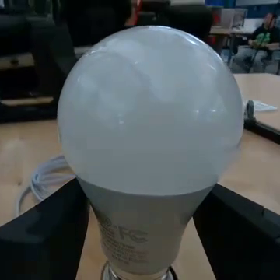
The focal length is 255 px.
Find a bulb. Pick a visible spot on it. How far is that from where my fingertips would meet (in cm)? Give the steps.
Where the fingertips would meet: at (137, 183), depth ≈ 10.9 cm
Bulb: at (151, 117), depth ≈ 6.4 cm
Ahead = object depth − fingertip depth = 6.4 − 10.9 = -4.5 cm
Right of the fingertips ≈ -0.1 cm
Down from the fingertips ≈ -2.4 cm
Total distance = √(ahead² + right² + down²) = √((-4.5)² + (-0.1)² + (-2.4)²) = 5.1 cm
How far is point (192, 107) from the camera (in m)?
0.07
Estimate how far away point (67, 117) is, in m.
0.07
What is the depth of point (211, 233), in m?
0.09
